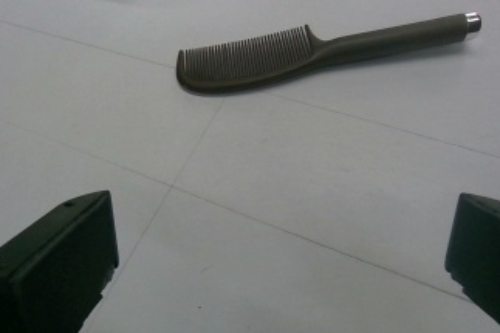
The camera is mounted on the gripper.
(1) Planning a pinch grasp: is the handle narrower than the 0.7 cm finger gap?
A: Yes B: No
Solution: B
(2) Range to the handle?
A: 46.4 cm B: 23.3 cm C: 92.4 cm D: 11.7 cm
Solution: B
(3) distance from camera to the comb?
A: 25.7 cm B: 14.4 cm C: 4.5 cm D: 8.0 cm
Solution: A
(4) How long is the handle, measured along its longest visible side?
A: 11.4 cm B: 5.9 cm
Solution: A
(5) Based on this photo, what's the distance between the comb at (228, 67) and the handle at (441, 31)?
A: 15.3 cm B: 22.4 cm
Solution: A
